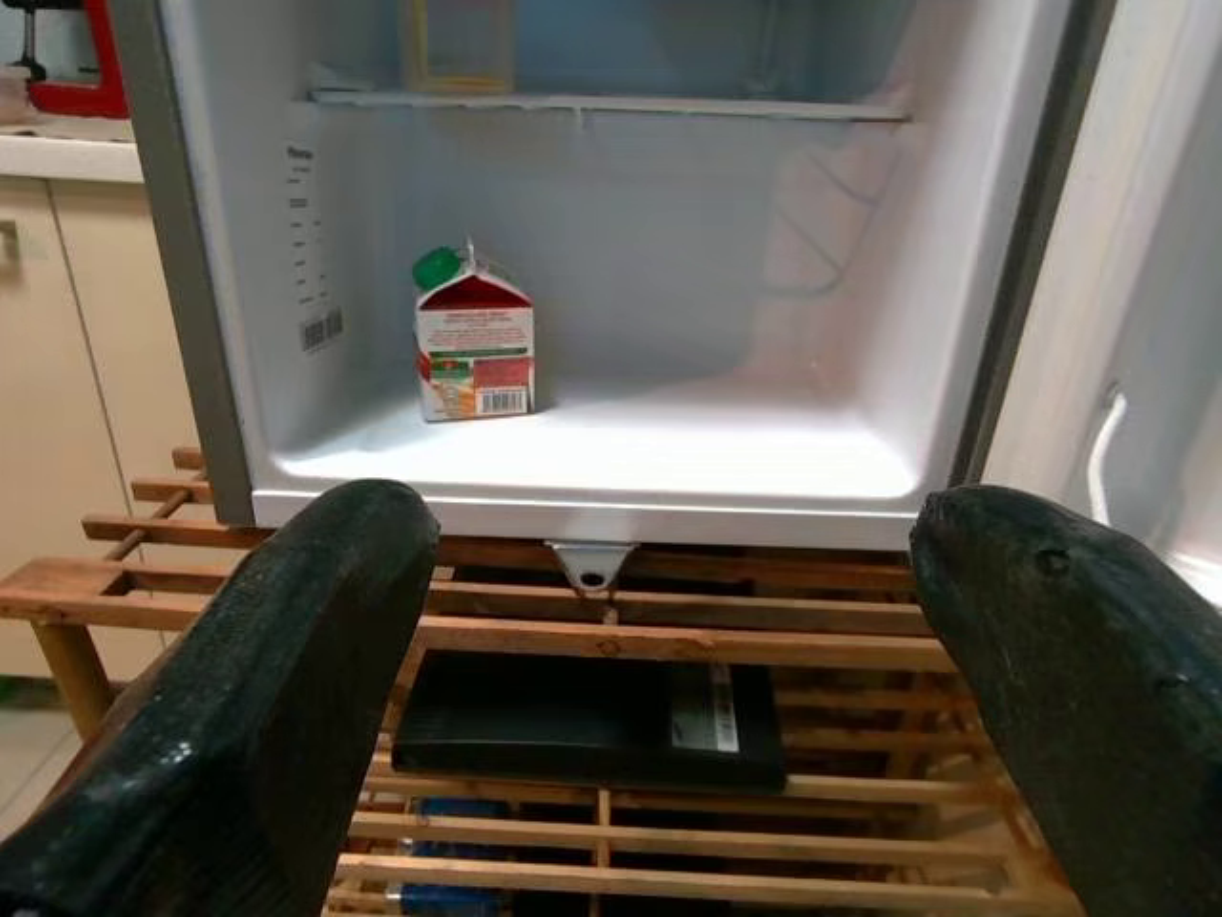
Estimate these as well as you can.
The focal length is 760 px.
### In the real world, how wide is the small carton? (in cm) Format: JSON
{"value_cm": 6.7}

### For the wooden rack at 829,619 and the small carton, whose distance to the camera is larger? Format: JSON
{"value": "small carton"}

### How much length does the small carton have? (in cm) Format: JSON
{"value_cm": 10.5}

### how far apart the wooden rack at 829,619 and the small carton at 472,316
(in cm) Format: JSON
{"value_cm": 26.1}

